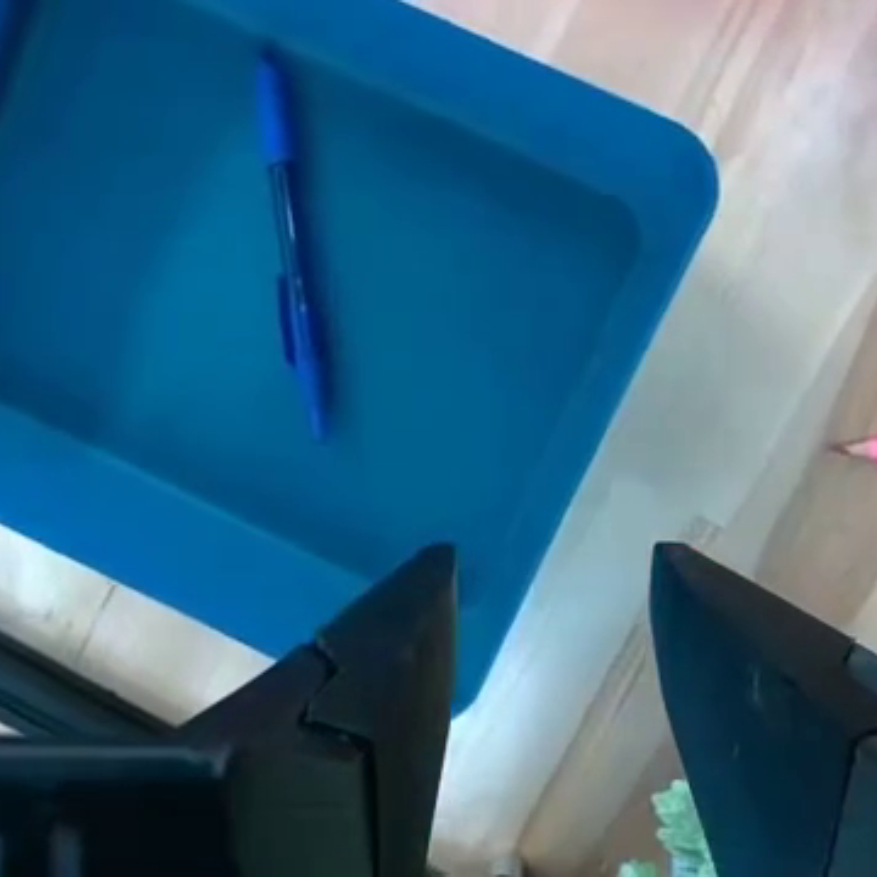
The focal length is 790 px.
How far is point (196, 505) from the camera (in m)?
0.299
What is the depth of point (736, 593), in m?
0.089
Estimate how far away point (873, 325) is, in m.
0.275
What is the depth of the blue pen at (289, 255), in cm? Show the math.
True size ≈ 13.4 cm
Endpoints: (262, 57), (315, 438)
Size in pixels = √((315 − 262)² + (438 − 57)²) = 385 px
Depth = focal length × true size / size in pixels = 790 × 13.4 / 385 = 27.5 cm
